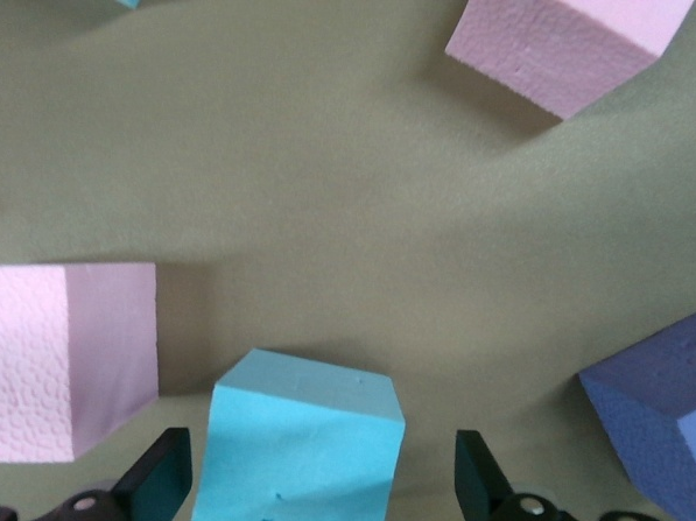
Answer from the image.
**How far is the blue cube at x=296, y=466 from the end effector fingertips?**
About 0.030 m

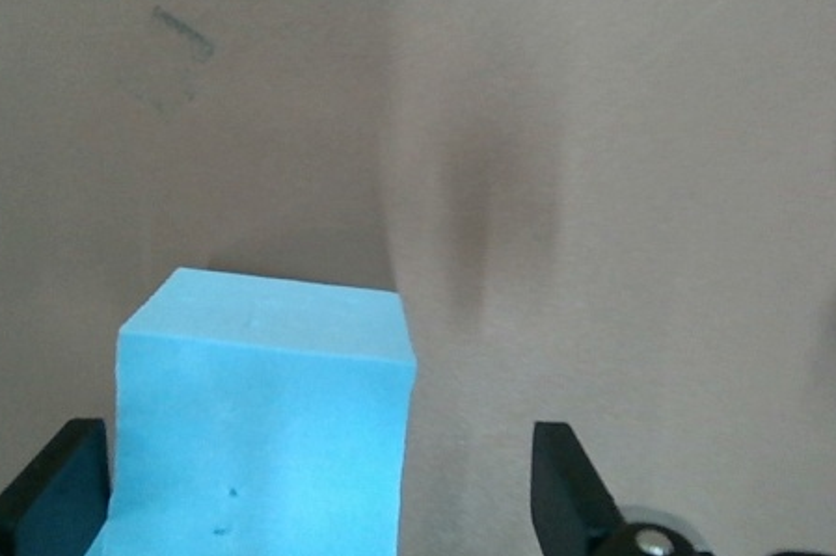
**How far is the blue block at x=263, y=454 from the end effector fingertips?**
About 0.028 m

